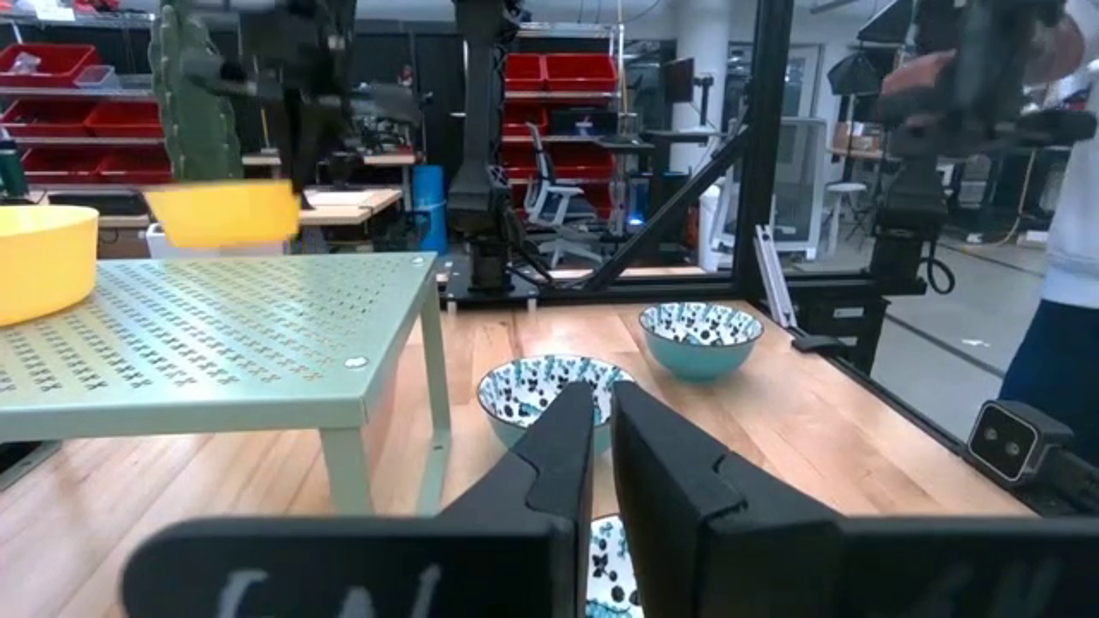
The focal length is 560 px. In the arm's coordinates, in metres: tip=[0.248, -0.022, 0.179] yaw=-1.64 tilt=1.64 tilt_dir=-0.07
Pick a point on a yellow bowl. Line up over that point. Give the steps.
Yellow bowl: pixel (47, 232)
Going straight down, the gripper lands: below the image
Error right in the image ≈ -0.263 m
Error up in the image ≈ 0.174 m
Image right, in the arm's axes = (cos(yaw), sin(yaw)) = (cos(-1.64), sin(-1.64)) = (-0.069, -0.998)
Image up, in the arm's axes = (-sin(yaw), cos(yaw)) = (0.998, -0.069)
Move = error right × image right + error up × image up = -0.263 × (-0.069, -0.998) + 0.174 × (0.998, -0.069) = (0.192, 0.250) m
Target = tip + move = (0.248, -0.022) + (0.192, 0.250) = (0.440, 0.228) m
Length of the move = √(0.192² + 0.250²) = 0.315 m
Lined up already (within 0.02 m)? 0.315 ≥ 0.02, so no
